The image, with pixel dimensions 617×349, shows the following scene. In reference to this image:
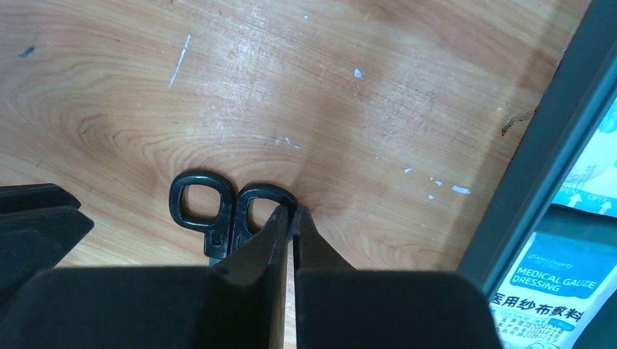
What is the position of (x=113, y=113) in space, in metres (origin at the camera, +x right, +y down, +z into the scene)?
(-0.084, -0.026, 0.137)

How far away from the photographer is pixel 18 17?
122 mm

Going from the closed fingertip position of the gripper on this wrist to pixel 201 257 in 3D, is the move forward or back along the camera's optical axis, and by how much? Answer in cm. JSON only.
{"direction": "forward", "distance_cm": 2.0}

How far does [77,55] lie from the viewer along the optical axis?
0.127 meters

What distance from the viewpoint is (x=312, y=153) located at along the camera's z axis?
0.454 feet

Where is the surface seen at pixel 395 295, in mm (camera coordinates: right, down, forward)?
(9, 13, 32)

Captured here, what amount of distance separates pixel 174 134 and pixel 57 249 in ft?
0.199

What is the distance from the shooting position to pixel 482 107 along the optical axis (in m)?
0.124

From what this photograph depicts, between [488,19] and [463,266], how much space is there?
10.9cm

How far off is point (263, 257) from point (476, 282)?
0.100 m

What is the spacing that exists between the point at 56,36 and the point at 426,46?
5.72 inches

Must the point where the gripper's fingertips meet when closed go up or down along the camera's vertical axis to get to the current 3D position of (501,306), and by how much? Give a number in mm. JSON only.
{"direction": "down", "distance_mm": 47}

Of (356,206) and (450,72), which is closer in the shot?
(450,72)

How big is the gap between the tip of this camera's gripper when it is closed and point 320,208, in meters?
0.013

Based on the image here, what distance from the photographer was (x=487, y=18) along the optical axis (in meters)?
0.111

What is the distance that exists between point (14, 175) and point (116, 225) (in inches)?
2.10

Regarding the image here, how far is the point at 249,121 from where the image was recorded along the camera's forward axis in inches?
5.27

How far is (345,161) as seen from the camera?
139 mm

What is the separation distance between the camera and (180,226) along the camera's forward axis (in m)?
0.161

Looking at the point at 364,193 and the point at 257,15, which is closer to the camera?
the point at 257,15

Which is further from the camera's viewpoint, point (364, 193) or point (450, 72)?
point (364, 193)

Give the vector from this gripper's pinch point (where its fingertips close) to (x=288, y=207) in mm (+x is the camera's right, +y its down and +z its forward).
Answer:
(-2, -3, -1)

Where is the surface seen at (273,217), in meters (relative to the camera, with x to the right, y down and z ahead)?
(-0.013, 0.018, 0.127)

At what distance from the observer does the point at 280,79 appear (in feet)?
0.411

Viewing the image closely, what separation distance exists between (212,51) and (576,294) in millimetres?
195
